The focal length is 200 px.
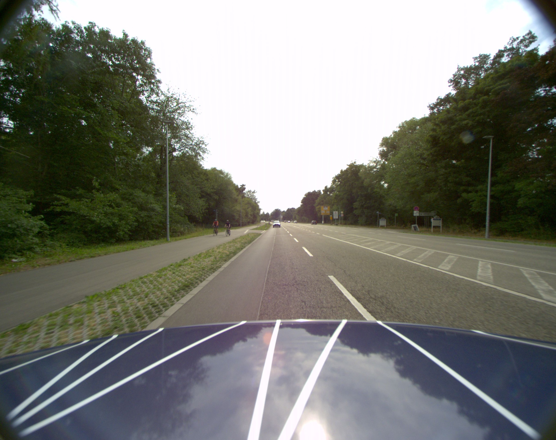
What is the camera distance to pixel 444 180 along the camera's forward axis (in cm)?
2091

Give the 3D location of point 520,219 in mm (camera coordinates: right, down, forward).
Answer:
(21351, -274, 17281)

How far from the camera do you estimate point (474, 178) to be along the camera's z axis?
19967mm

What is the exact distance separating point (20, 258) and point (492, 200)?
108 feet

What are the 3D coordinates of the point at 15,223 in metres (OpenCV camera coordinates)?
(-8.61, 0.05, 6.37)

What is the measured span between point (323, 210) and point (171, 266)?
65.3 metres

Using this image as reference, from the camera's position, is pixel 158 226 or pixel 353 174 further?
pixel 353 174

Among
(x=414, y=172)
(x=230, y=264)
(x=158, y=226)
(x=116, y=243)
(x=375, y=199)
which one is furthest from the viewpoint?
(x=375, y=199)

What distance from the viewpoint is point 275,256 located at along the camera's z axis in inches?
365

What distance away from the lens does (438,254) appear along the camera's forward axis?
884cm

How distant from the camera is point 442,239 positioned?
15062 millimetres

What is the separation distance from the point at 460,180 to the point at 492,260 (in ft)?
54.1

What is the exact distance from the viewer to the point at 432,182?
26.8 m

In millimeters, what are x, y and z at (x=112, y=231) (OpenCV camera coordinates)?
(-9175, 511, 10768)

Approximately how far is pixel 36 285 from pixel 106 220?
6827 mm

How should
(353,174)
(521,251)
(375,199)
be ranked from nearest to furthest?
(521,251) → (375,199) → (353,174)

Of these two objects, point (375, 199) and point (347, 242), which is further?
point (375, 199)

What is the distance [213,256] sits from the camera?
30.9 ft

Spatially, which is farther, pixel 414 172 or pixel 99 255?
pixel 414 172

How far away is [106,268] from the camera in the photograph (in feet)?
23.0

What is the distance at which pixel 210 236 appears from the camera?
2080 centimetres

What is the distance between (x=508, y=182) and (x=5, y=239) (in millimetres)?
31560

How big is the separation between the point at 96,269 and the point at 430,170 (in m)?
33.5
